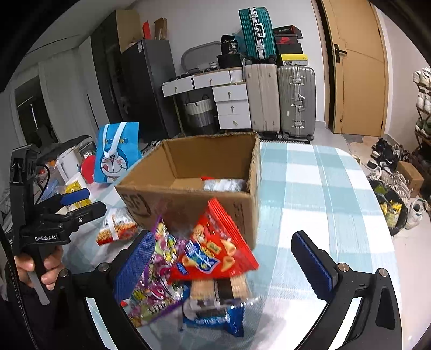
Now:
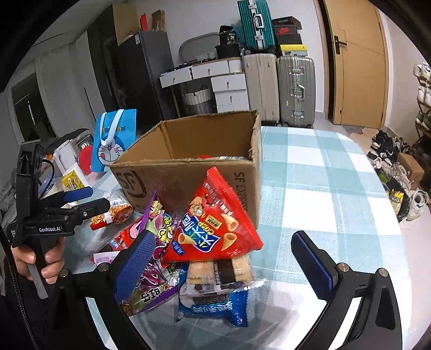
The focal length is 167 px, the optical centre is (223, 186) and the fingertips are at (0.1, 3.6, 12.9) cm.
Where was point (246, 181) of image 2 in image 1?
[244, 211]
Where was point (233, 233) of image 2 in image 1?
[231, 257]
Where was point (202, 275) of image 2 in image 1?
[204, 292]
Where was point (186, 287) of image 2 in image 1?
[189, 303]
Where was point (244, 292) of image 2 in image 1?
[241, 308]
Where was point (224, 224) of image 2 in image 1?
[223, 249]
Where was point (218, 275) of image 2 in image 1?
[218, 293]
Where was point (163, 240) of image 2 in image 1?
[168, 260]
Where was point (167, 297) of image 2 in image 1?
[172, 310]
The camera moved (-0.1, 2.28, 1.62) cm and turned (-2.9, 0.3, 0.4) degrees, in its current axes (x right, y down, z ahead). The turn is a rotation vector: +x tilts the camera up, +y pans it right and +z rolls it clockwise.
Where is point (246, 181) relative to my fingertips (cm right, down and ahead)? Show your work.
Same point in image 1: (244, 211)
Lens distortion: small
Without the rotation = (244, 211) rotated by (2.9, -0.3, -0.4) degrees = (243, 202)
Parallax in y = 202 - 181 = 21 px
Pixels from centre = 202 - 186 = 16 px
Depth = (focal length * move down - pixels from centre * move ahead) / parallax = (167 * 2.28 - 16 * 1.62) / 21 = (380.76 - 25.92) / 21 = 354.84 / 21 = 16.9 cm
Right of the camera = (x - centre x) * depth / focal length = (246 - 223) * 16.9 / 167 = 2.3 cm
Down from the camera = (y - centre y) * depth / focal length = (181 - 186) * 16.9 / 167 = -0.5 cm
From the fingertips = (right, down, depth) - fingertips = (2.3, -0.5, 16.9) - (0.1, 3.6, 12.9) = (2.2, -4.1, 4.0) cm
Between the fingers? no
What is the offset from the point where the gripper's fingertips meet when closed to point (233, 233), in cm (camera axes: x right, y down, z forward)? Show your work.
Same point in image 1: (231, 257)
Lens distortion: too large to triangulate
Depth: about 15.8 cm
Right of the camera: about 1.0 cm
Down from the camera: about 4.6 cm
From the fingertips = (right, down, depth) - fingertips = (1.0, 4.6, 15.8) - (0.1, 3.6, 12.9) = (0.9, 1.0, 2.9) cm
Between the fingers? no
